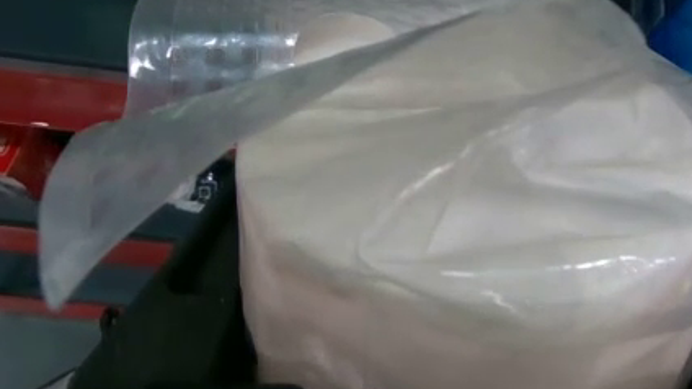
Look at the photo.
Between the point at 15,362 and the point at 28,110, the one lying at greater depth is the point at 15,362.
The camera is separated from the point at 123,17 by 0.35 m.
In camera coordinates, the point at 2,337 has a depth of 1.19 m.
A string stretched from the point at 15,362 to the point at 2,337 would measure 0.06 m.
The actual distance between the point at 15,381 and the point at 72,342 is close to 0.12 m.
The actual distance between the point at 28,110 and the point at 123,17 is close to 0.08 m.
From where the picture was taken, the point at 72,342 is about 1.18 m away.
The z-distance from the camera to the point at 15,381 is 1.17 m.
